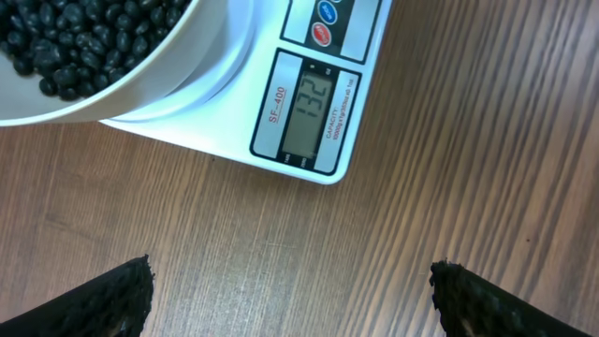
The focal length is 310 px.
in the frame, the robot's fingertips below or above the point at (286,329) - above
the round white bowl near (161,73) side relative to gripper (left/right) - left
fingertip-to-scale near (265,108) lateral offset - 2.1 cm left
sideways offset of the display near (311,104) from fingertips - 0.7 cm right
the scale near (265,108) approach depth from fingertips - 11.3 cm
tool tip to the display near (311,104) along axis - 11.6 cm
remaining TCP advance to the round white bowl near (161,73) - 4.9 cm
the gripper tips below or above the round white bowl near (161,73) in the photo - below
